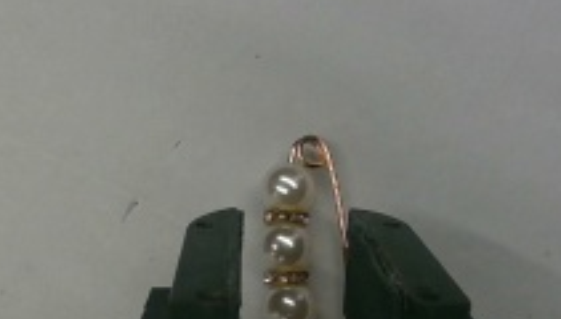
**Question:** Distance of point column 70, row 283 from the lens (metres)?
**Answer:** 0.130 metres.

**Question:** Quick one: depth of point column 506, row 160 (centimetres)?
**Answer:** 12.8 centimetres.

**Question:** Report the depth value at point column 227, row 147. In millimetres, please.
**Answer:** 135 millimetres.

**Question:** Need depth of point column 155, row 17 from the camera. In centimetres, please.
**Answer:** 14.5 centimetres.

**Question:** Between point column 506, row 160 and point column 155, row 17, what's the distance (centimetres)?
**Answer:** 8.9 centimetres.

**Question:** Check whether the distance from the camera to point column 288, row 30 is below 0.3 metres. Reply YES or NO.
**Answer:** YES.

